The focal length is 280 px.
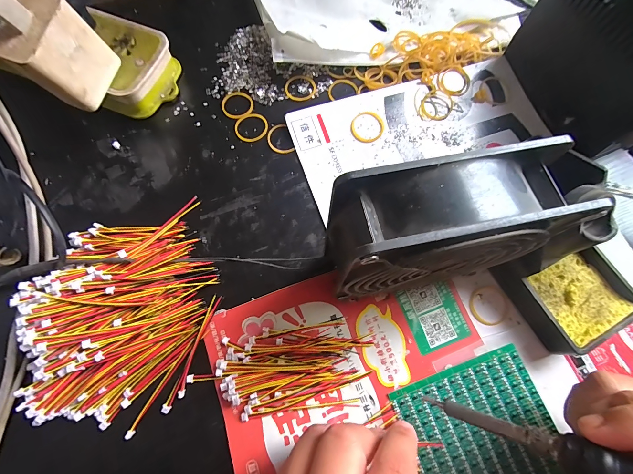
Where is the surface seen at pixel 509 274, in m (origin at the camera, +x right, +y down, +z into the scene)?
(0.148, 0.029, 0.219)

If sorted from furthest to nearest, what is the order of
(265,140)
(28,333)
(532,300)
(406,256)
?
(265,140) → (532,300) → (28,333) → (406,256)

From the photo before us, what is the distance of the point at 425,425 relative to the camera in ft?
0.652

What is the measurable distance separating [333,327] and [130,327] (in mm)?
143

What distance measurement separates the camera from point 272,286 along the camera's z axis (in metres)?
0.230

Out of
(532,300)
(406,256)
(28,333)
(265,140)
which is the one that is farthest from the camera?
(265,140)

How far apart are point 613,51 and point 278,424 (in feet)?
1.226

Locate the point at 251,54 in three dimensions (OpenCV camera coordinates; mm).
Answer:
(-65, -185, 288)

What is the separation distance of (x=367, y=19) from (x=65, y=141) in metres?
0.318

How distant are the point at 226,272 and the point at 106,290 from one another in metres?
0.080

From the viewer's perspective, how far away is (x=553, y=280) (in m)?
0.219

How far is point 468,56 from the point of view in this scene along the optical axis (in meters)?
0.295

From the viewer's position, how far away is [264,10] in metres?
0.279

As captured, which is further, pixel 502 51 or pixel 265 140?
pixel 502 51

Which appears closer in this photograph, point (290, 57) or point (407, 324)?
point (407, 324)

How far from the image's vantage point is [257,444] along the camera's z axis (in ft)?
0.631

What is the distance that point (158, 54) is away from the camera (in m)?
0.250

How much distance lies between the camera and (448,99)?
283mm

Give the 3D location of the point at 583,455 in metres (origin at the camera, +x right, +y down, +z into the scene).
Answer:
(0.122, 0.100, 0.130)

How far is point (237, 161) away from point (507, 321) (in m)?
0.265

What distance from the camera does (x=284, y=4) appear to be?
0.291 meters

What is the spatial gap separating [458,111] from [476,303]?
187mm
